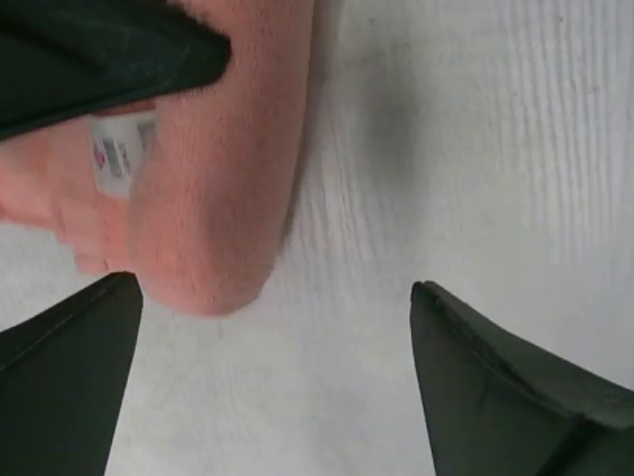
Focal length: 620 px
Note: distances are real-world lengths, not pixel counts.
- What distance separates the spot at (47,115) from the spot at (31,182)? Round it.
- 3 inches.
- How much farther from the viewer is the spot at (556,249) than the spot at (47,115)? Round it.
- 2 inches.
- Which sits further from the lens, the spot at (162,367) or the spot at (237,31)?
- The spot at (162,367).
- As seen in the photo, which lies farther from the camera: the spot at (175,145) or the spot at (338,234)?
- The spot at (338,234).
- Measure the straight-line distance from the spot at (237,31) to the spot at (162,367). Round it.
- 6 inches.
